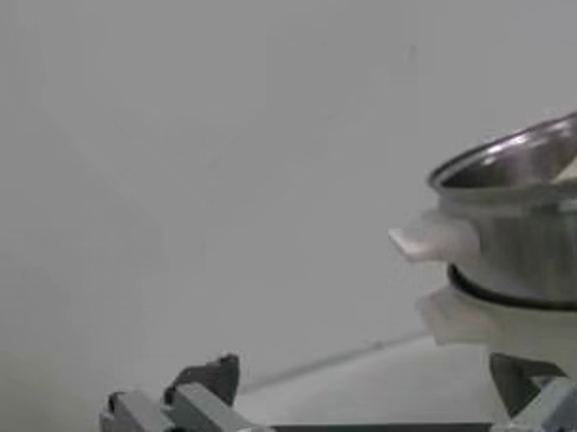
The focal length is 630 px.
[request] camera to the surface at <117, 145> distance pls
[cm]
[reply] 71.3 cm
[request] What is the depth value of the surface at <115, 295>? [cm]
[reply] 74.4 cm
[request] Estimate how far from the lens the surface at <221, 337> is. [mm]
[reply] 753 mm
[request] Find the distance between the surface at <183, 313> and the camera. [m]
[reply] 0.747 m
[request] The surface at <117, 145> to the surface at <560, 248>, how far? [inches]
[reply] 20.6 in
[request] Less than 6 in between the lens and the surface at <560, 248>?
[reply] No
